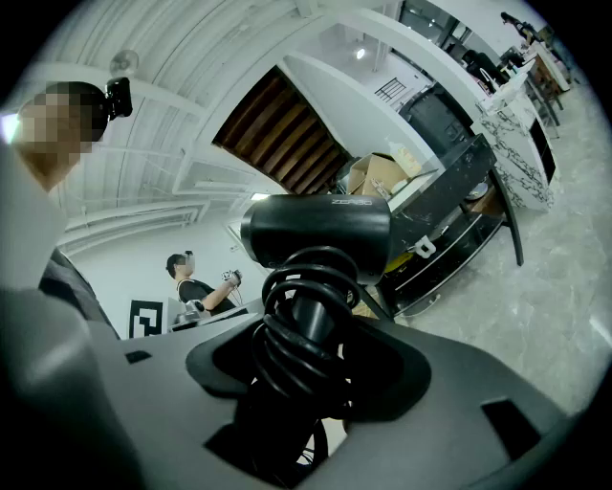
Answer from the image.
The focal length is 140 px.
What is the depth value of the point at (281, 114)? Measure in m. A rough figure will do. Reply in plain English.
The range from the camera to the point at (281, 114) is 1.64 m.
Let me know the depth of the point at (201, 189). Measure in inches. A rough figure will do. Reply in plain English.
The camera sees the point at (201, 189) at a depth of 74 in.
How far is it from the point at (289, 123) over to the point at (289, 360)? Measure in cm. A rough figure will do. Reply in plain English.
In the real scene, the point at (289, 123) and the point at (289, 360) are separated by 246 cm, point to point.
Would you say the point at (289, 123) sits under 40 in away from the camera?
Nope.
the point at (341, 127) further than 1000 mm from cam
Yep.
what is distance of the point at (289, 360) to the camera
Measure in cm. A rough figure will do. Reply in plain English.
The point at (289, 360) sits 7 cm from the camera.
